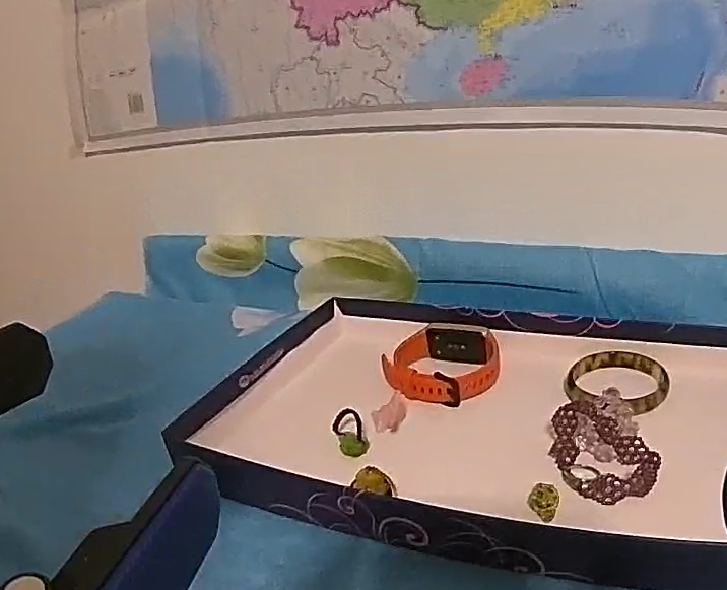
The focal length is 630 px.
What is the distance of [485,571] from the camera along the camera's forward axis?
9.32 inches

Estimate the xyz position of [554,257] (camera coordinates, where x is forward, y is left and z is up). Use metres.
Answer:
(0.450, -0.142, 0.028)

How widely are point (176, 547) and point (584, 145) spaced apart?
41.1 cm

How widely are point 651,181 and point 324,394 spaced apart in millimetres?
273

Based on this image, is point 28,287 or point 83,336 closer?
point 83,336

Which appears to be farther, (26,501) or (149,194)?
(149,194)

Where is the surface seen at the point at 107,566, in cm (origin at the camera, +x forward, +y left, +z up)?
(7.8, 3.8, -3.8)

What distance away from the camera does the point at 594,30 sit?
0.39 metres

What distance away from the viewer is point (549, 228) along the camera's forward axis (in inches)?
18.08

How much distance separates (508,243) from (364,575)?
0.990ft

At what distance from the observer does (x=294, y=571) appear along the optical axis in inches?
9.97

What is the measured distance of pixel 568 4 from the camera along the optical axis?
38.9cm

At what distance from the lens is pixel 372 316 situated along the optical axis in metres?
0.45

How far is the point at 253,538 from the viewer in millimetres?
276

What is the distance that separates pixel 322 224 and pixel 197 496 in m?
0.47

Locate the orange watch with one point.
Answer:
(445, 369)

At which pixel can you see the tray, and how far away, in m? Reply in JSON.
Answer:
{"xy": [506, 546], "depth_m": 0.227}

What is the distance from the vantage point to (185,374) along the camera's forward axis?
1.419 feet

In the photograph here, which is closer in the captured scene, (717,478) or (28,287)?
(717,478)
